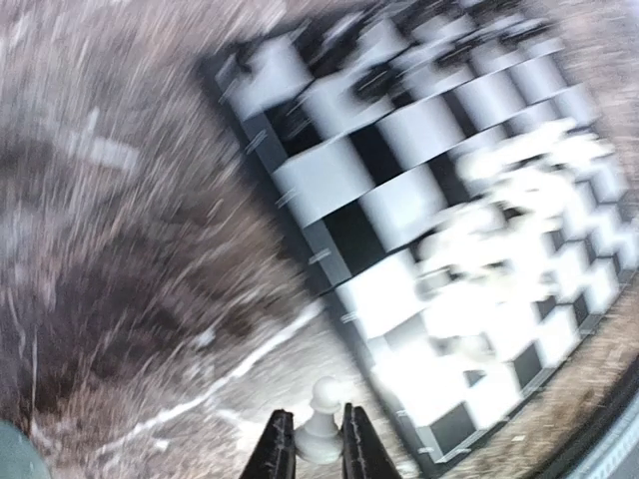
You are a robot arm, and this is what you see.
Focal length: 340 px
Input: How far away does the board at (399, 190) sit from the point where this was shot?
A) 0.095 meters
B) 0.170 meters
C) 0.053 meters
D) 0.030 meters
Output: B
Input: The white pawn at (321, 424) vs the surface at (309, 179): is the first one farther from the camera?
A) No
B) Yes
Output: A
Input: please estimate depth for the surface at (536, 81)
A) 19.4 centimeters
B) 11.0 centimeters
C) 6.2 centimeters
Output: A
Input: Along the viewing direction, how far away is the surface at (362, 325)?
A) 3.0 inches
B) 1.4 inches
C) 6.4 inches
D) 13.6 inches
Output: C
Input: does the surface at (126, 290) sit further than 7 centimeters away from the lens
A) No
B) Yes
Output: B
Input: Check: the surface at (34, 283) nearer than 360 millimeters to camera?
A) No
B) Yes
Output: B
